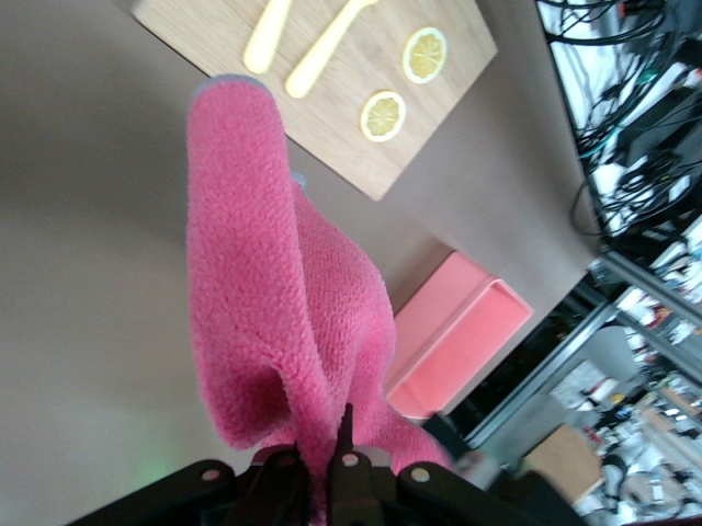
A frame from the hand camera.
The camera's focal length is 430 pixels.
Between the cloth at pixel <275, 275> and the spot at <582, 237>, which is further from where the shot was taken? Use a full sentence.
In terms of distance to the camera, between the spot at <582, 237> and the cloth at pixel <275, 275> the larger belongs to the spot at <582, 237>.
Which of the two, the spot at <370, 486> or the spot at <337, 150>, is further from the camera? Use a full sentence.
For the spot at <370, 486> versus the spot at <337, 150>, the deeper object is the spot at <337, 150>.
Depth of the spot at <479, 231> from the viewer? Use a full sentence.
The spot at <479, 231> lies at roughly 30.4 inches from the camera.
depth of the spot at <173, 70>
Use a full sentence.
The distance between the lens and the spot at <173, 70> is 14.2 inches.
From the camera's viewpoint, is the spot at <553, 203> closer in than the spot at <144, 52>? Yes or no?
No.
How far would I have to move to get from the cloth at pixel <275, 275> to the spot at <144, 52> in a straight line? Use a full sentence.
The distance from the cloth at pixel <275, 275> to the spot at <144, 52> is 12.6 inches.
